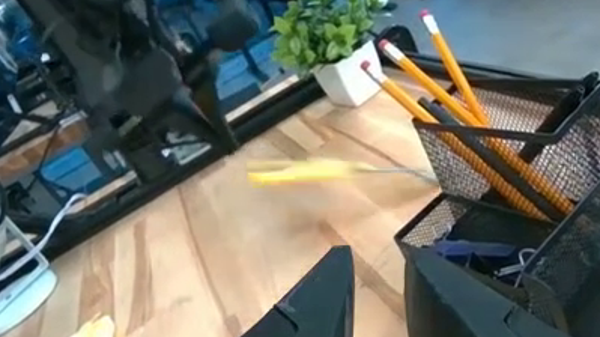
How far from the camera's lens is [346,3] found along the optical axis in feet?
1.900

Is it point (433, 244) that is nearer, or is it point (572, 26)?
point (433, 244)

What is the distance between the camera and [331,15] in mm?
576

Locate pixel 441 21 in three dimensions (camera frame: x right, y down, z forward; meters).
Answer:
(1.026, -1.060, 3.507)

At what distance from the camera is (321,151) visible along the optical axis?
583 mm

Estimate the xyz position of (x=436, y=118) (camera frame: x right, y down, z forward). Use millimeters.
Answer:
(89, -33, 315)

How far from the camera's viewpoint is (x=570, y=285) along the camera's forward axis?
0.264 meters

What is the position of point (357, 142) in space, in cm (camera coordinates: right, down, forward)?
(6.6, -3.0, 55.9)

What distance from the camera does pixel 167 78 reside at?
39.0 centimetres

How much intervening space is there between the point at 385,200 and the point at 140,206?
40.1cm

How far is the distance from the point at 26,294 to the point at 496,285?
562 mm

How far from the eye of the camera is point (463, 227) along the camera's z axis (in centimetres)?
33.2

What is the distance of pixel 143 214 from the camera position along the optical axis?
674 mm

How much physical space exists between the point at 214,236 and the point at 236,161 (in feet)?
0.563

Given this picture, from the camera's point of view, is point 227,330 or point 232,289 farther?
point 232,289

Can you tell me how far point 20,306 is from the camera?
1.940ft

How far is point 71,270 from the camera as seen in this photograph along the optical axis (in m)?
0.629

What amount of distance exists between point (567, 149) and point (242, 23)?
26.9 centimetres

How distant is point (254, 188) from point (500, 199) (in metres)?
0.331

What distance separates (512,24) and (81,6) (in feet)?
9.638

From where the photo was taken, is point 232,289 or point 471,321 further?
point 232,289

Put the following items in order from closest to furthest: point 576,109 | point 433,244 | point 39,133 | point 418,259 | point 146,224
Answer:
point 418,259 < point 576,109 < point 433,244 < point 146,224 < point 39,133

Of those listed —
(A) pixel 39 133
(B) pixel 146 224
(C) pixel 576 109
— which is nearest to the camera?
(C) pixel 576 109
